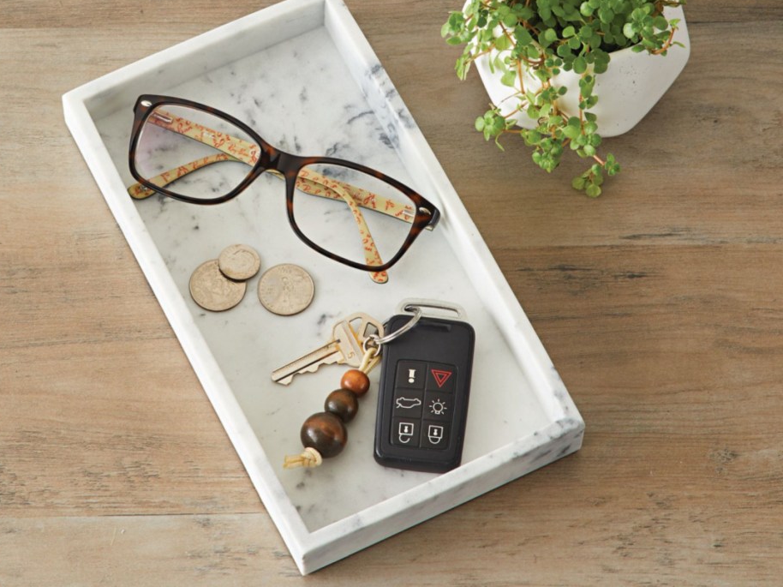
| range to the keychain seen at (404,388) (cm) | 71.1 |
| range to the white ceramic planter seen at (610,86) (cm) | 72.4 |
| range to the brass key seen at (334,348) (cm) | 72.6 |
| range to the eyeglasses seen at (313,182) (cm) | 75.3 |
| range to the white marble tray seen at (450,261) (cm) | 74.4 |
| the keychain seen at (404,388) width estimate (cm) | 9.4 |
